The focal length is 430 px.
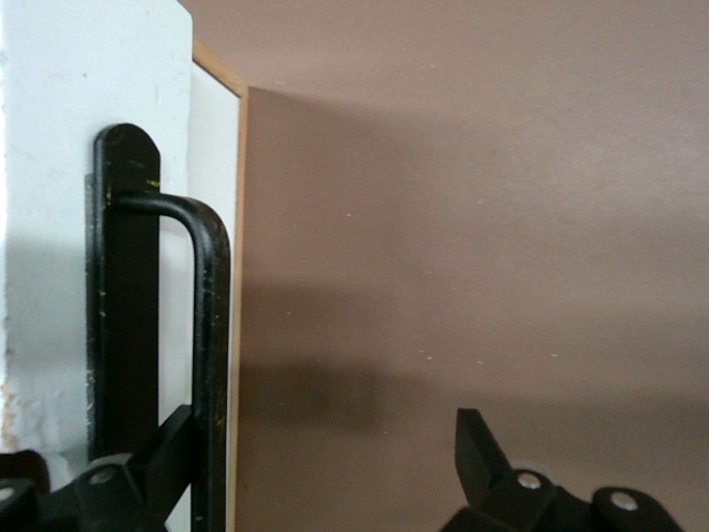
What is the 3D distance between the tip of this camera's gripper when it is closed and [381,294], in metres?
0.134

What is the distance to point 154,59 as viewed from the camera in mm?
158

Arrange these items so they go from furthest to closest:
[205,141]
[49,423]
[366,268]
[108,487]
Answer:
[366,268] > [205,141] > [49,423] > [108,487]

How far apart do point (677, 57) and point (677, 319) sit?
15.6 centimetres

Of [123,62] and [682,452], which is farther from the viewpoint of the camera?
[682,452]

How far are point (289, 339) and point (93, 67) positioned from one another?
203mm

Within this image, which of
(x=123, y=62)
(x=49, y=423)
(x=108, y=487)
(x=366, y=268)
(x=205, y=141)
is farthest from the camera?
(x=366, y=268)

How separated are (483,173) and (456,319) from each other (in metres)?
0.095

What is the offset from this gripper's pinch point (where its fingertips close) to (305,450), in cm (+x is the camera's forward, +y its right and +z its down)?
(14.0, -2.7, 6.5)

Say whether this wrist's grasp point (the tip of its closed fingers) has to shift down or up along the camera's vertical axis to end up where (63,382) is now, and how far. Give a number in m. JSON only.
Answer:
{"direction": "up", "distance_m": 0.028}

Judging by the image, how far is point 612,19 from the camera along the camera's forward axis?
0.255 metres

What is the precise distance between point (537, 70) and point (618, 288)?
144 millimetres

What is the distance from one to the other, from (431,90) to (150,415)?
23.9 cm

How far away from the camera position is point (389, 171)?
0.921 ft

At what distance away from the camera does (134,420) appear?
148 mm

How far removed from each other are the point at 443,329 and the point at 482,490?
0.554 feet

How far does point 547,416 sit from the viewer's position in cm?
27.6

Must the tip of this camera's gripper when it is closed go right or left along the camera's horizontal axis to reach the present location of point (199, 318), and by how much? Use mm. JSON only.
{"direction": "left", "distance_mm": 37}

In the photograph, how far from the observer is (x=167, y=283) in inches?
6.66

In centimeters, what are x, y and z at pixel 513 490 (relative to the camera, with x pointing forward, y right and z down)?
(10.2, 3.7, 5.2)

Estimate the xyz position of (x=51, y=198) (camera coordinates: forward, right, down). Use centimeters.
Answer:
(12.3, -8.8, -2.1)

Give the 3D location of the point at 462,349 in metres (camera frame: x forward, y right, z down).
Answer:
(0.282, 0.069, 0.052)

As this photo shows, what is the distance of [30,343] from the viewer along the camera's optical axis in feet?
0.389

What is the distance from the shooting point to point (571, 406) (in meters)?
0.274

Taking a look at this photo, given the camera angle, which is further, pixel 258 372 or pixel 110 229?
pixel 258 372

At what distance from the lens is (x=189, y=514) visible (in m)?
0.149
